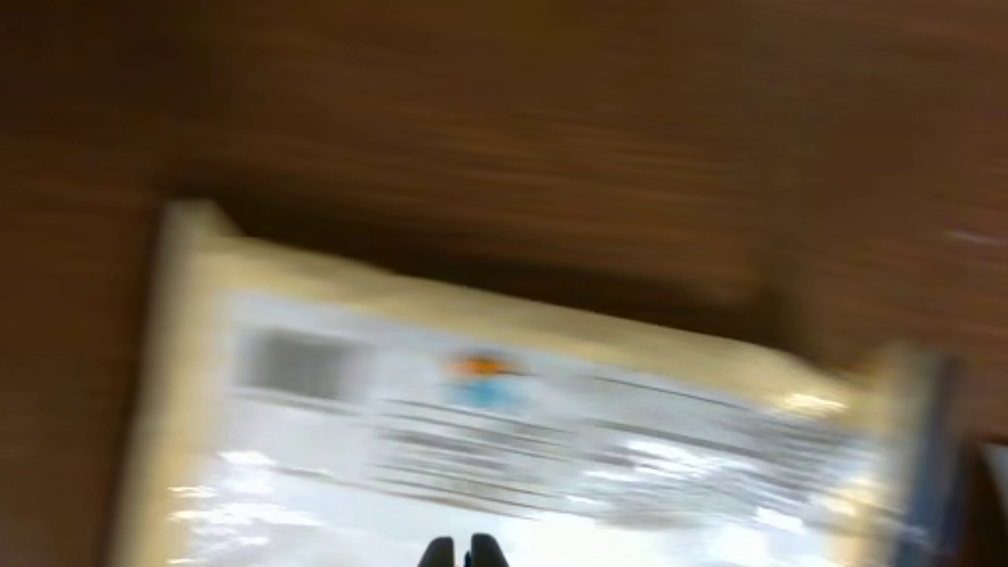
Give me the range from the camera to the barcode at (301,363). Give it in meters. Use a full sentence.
From the viewpoint of this photo, the barcode at (301,363) is 0.189 meters away.
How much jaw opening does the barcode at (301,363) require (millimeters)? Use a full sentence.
The estimated width of the barcode at (301,363) is 18 millimeters.
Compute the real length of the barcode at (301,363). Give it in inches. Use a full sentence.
Tip to tip, the barcode at (301,363) measures about 1.1 inches.
